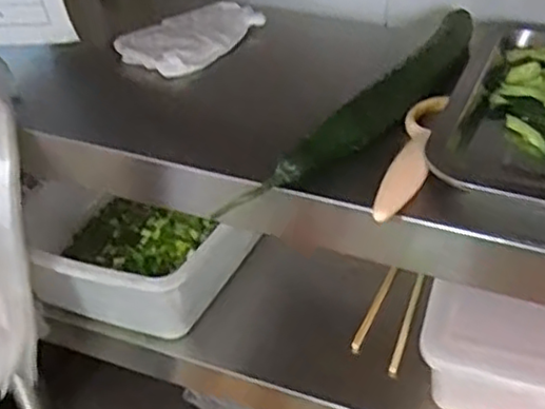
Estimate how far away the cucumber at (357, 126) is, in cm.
54.0
